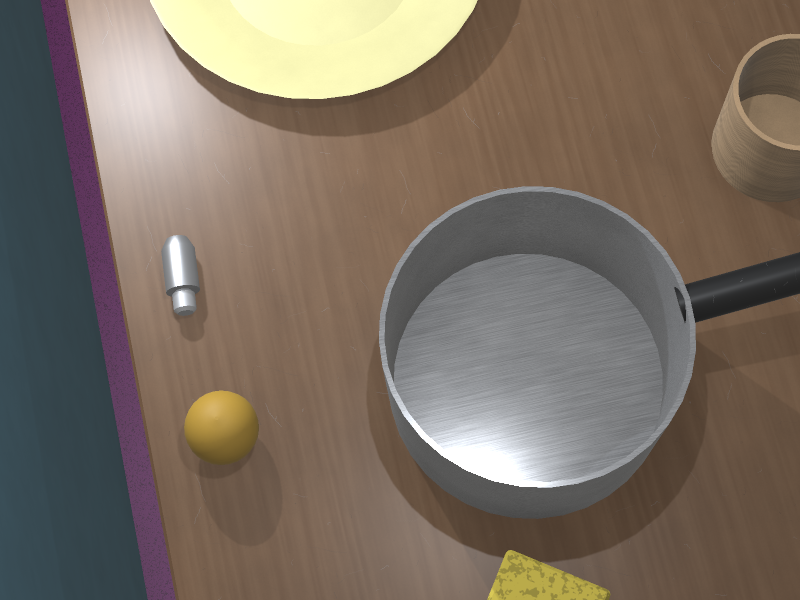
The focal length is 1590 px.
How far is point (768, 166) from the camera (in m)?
0.933
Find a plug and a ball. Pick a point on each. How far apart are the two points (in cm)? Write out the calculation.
Plug: at (180, 273), depth ~ 94.9 cm
Ball: at (221, 427), depth ~ 89.5 cm
Difference in the image plane ~ 9.3 cm
Depth difference = 94.9 - 89.5 = 5.4 cm
Distance = sqrt(difference in the image plane**2 + depth difference**2) = sqrt(9.3**2 + 5.4**2) = 10.8 cm
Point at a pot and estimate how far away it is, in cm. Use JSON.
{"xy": [545, 346], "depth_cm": 94.6}
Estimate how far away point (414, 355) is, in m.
0.946
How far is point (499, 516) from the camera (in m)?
0.918
